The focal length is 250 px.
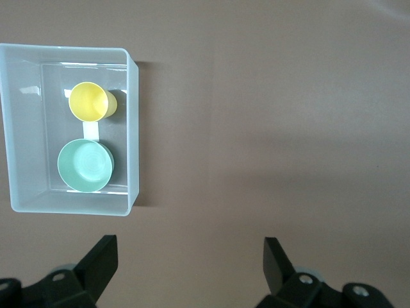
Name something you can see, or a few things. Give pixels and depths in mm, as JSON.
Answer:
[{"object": "cup", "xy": [90, 102], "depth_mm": 539}, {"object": "bowl", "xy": [85, 166], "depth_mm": 587}]

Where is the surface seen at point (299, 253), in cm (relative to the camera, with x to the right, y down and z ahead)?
(23.1, 24.3, 62.2)

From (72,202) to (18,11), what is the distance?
0.43m

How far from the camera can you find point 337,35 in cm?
54.1

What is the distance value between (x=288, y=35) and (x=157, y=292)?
696 mm

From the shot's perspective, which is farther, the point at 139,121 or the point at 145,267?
the point at 145,267

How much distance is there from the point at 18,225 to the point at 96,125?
323mm

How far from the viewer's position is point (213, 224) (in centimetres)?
60.9

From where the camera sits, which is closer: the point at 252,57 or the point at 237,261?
the point at 252,57

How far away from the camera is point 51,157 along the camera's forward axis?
584 millimetres

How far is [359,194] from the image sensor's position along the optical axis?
599mm

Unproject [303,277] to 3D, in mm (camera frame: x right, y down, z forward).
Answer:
(42, 51, 106)

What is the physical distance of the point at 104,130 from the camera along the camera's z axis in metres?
0.57

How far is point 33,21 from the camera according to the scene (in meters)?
0.53

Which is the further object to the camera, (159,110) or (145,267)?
(145,267)

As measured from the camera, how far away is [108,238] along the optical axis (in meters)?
0.14

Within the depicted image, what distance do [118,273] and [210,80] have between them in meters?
0.53

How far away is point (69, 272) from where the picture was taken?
0.11 meters
